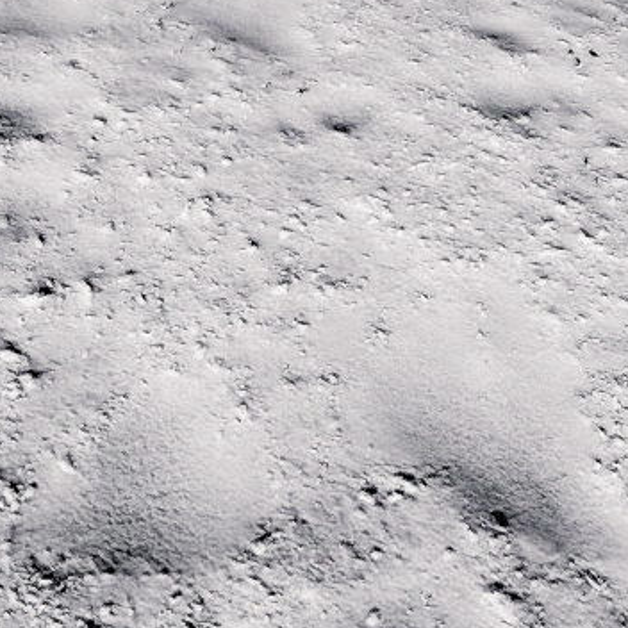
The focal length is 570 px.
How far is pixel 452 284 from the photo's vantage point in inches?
134

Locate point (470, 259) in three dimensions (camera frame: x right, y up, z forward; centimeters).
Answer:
(100, 35, 354)

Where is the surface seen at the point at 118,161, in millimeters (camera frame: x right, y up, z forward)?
(-1271, 1009, 3873)

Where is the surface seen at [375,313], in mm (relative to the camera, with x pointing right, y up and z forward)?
(366, 6, 3276)

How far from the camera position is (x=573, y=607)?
7.99 feet

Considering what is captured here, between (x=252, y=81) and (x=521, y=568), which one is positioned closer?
(x=521, y=568)

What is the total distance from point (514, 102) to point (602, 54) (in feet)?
4.34

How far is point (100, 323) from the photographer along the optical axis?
10.3 ft

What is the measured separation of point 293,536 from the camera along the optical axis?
101 inches

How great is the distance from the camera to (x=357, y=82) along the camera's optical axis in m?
4.54

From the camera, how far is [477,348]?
10.4 feet

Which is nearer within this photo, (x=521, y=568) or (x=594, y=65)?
(x=521, y=568)

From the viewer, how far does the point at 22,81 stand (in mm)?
4293

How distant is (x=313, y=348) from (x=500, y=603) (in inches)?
59.2

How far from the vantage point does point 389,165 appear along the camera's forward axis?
401 cm

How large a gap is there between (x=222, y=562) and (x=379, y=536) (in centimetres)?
69

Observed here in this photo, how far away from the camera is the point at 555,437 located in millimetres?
2886

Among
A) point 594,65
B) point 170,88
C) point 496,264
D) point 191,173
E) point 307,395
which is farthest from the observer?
point 594,65

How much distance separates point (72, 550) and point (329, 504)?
1.09 m

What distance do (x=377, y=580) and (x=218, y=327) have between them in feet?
4.95

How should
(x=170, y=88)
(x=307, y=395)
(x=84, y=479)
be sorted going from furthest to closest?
(x=170, y=88) → (x=307, y=395) → (x=84, y=479)

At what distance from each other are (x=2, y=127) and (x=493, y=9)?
174 inches

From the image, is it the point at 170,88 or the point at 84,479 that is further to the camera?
the point at 170,88
